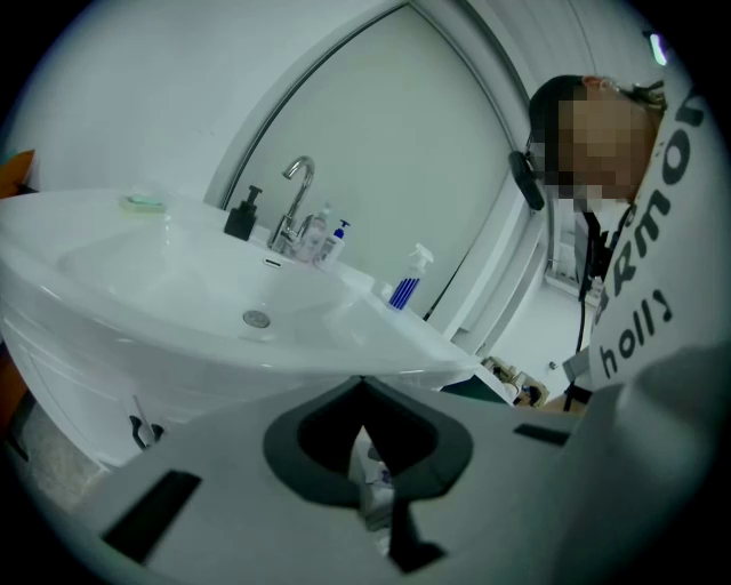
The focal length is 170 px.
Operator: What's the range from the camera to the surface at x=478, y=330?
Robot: The distance between the camera and the surface at x=478, y=330 comes out to 1.953 metres.
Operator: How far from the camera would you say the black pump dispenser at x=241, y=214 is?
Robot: Looking through the camera, the black pump dispenser at x=241, y=214 is about 0.356 metres away.
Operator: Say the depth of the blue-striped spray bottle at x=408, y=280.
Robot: From the lens, the blue-striped spray bottle at x=408, y=280 is about 0.582 metres away.
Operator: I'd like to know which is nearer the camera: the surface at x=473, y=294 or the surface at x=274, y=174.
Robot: In the depth comparison of the surface at x=473, y=294 and the surface at x=274, y=174, the closer one is the surface at x=274, y=174.
